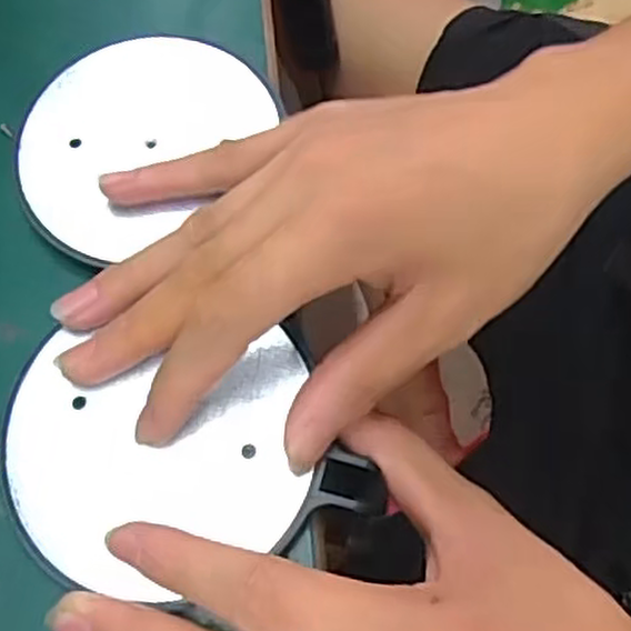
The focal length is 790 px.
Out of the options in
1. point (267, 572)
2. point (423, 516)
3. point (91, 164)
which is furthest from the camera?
point (91, 164)

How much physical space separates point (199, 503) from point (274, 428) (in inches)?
1.22

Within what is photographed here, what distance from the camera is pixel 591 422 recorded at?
442 mm

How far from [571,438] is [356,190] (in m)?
0.275

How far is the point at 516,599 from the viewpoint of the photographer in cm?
22.3

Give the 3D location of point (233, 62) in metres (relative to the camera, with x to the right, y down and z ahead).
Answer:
(-0.032, -0.097, 0.295)

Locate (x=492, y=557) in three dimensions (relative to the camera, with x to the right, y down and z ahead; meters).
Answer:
(0.049, 0.066, 0.235)

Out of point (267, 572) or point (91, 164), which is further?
point (91, 164)

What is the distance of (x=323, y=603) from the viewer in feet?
0.682

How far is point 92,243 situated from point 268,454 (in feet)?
0.319

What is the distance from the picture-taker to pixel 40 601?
24.4 centimetres

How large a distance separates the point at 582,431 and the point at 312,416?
0.251 meters

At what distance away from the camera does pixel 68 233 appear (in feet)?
0.915

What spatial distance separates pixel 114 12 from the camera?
312 millimetres

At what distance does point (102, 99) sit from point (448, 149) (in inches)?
5.34

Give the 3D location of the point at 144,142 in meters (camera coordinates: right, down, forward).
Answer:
(-0.063, -0.063, 0.283)

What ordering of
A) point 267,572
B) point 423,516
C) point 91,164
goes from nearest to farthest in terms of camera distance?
point 267,572, point 423,516, point 91,164

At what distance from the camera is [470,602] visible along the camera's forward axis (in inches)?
8.38

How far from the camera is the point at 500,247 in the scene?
0.229 m

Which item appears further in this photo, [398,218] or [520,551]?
[520,551]

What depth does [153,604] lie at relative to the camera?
9.18 inches

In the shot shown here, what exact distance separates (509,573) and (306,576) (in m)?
0.058
